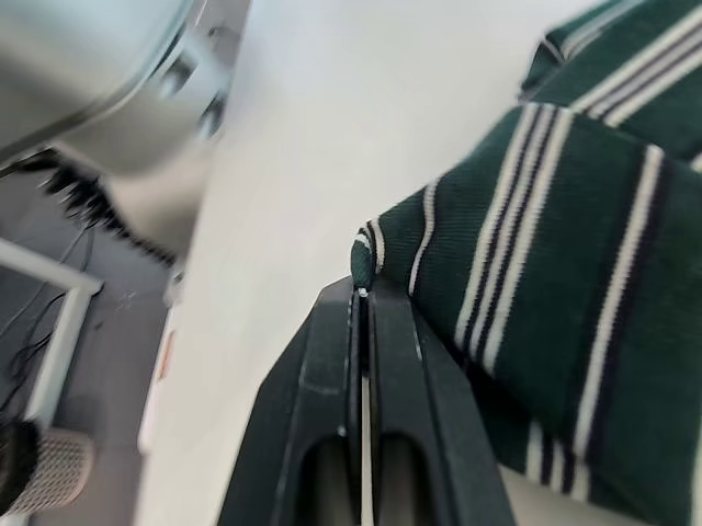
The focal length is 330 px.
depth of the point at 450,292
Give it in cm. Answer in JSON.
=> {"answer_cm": 7.7}
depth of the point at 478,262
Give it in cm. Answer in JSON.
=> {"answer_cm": 7.7}
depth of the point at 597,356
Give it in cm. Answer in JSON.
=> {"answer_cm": 6.8}
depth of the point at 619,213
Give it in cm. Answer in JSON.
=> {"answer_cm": 7.0}
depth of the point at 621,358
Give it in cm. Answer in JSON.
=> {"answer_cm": 6.7}
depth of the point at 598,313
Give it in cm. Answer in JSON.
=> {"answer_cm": 6.8}
